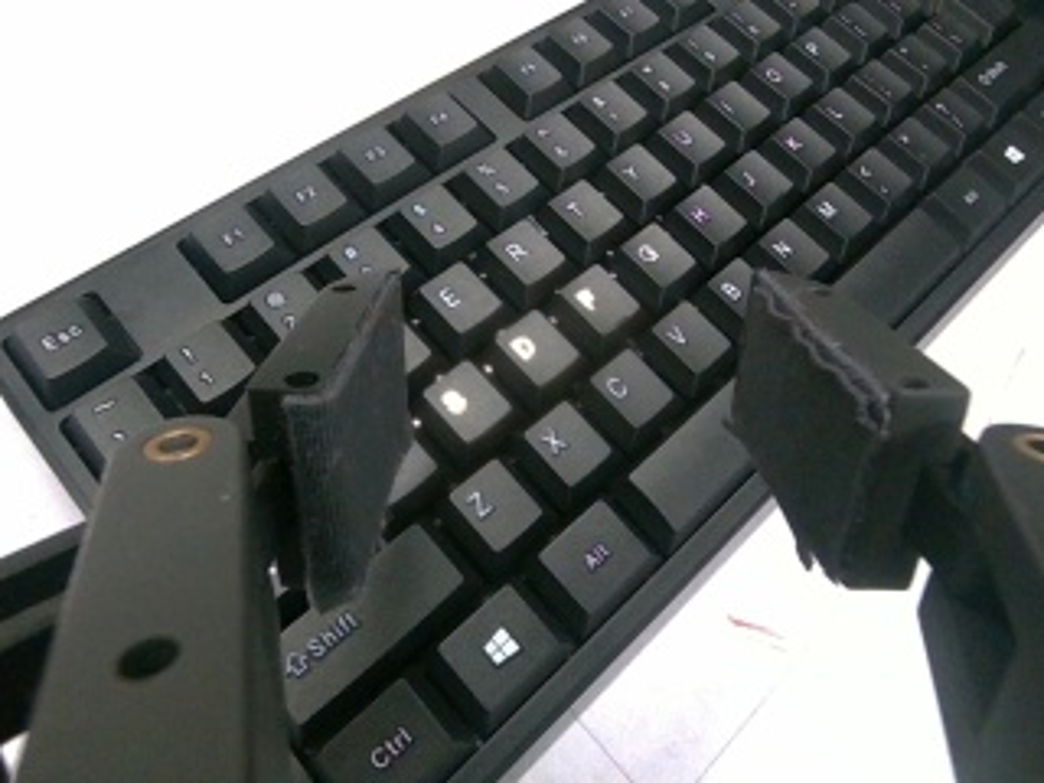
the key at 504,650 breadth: 2 cm.
